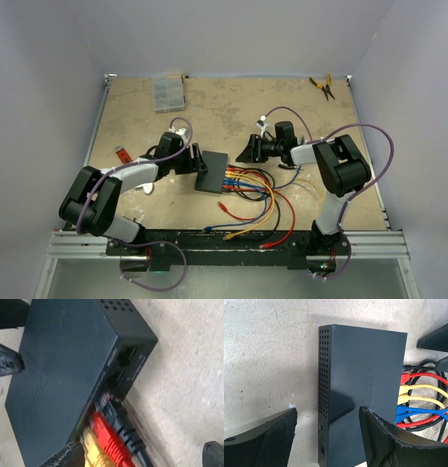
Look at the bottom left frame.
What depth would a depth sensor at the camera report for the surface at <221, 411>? about 5.6 inches
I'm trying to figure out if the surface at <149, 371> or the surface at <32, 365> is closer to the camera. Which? the surface at <149, 371>
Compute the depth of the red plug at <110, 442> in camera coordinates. about 7.4 inches
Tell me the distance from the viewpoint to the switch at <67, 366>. about 8.1 inches
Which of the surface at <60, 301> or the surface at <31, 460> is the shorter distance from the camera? the surface at <60, 301>
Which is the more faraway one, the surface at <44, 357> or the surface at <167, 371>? the surface at <44, 357>
